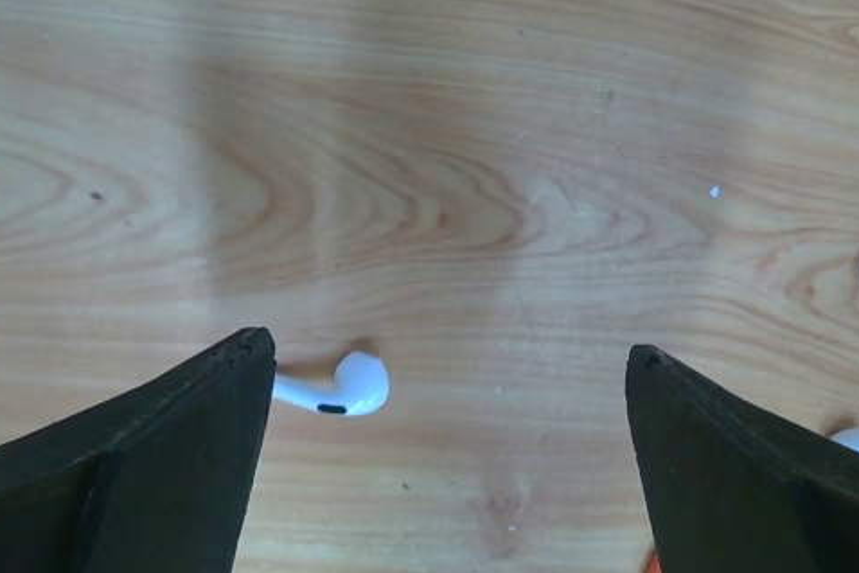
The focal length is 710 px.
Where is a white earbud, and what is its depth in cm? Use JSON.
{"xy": [358, 392], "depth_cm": 18.6}
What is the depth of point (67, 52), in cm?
16.2
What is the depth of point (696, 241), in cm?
19.5
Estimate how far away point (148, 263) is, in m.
0.18
